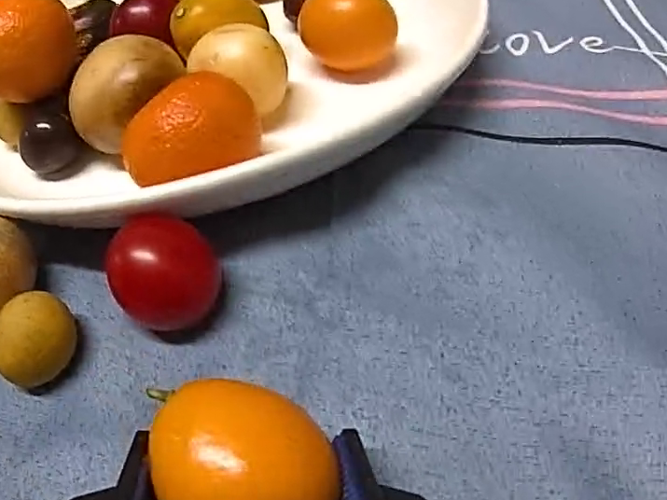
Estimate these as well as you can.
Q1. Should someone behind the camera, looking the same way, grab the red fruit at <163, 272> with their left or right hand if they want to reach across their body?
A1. right

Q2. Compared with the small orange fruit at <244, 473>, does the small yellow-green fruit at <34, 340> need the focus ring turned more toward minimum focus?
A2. no

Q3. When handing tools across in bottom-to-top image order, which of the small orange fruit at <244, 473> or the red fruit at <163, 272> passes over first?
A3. the small orange fruit

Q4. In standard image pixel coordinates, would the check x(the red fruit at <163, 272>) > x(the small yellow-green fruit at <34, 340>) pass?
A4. yes

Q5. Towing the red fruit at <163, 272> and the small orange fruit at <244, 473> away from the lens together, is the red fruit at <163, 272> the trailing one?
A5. no

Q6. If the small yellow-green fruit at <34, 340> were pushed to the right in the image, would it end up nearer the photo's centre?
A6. yes

